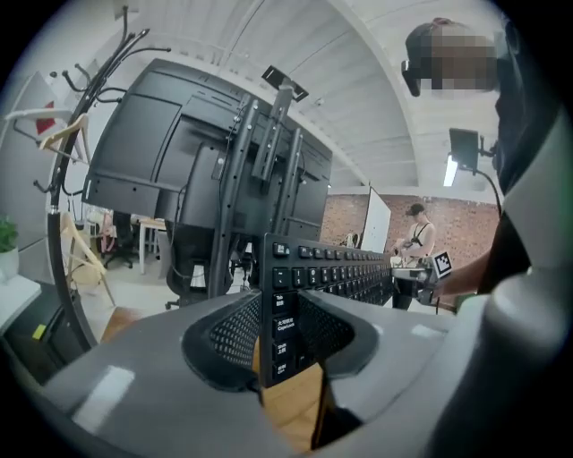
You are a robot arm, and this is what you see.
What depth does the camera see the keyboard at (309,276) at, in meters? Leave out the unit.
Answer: 0.12
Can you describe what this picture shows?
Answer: A gripper with two dark jaws is at a black keyboard in a bright room with white ceilings and brick walls, with people and office furniture around.
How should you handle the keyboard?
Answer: Grip it gently, without pressing the keys.
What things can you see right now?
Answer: I can see a black keyboard, the back of a large screen on a stand, a coat rack, chairs, a plant and two people.
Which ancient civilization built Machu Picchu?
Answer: The Inca
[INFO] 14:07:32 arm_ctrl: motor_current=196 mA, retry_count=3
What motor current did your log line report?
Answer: 196 mA
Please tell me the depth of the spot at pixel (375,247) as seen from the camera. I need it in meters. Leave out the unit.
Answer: 1.72
